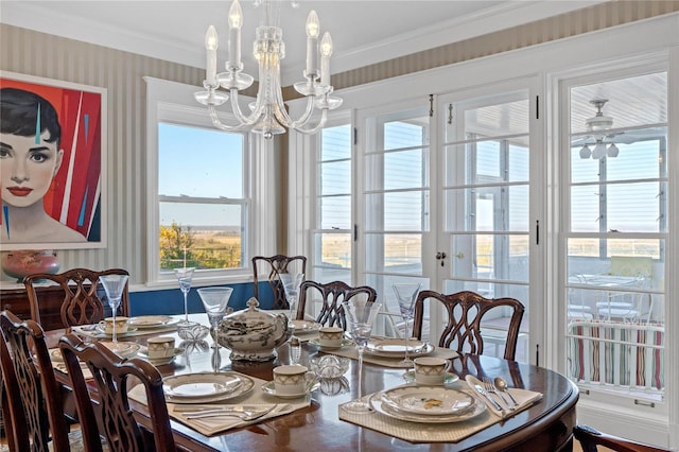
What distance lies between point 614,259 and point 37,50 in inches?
145

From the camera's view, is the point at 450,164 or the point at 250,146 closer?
the point at 450,164

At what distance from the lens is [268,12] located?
2.81 metres

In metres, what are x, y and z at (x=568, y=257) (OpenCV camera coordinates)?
(1.34, 0.18, 3.27)

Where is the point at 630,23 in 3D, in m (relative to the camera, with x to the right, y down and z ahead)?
(1.53, -1.06, 2.94)

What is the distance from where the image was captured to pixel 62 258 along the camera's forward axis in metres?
3.61

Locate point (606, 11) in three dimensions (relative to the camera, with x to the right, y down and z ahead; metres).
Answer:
(1.45, -1.17, 3.04)

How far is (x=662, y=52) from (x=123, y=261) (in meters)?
3.53

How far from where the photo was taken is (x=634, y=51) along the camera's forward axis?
9.64ft

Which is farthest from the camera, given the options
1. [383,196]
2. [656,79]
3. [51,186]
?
[383,196]

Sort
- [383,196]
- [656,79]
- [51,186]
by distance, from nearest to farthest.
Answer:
[656,79]
[51,186]
[383,196]

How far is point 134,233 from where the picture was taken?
3.97 metres

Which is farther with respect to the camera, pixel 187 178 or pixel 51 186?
pixel 187 178

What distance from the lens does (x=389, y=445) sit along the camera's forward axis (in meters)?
1.16

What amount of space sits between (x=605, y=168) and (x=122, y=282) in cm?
258

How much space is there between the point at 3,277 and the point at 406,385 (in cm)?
287

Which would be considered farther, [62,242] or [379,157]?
[379,157]

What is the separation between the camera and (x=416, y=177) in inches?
157

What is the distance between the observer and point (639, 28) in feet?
9.57

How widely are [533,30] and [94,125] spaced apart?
286 centimetres

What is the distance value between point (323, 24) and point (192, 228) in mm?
1841

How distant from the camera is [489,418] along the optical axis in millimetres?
1319

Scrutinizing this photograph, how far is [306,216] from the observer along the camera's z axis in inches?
189
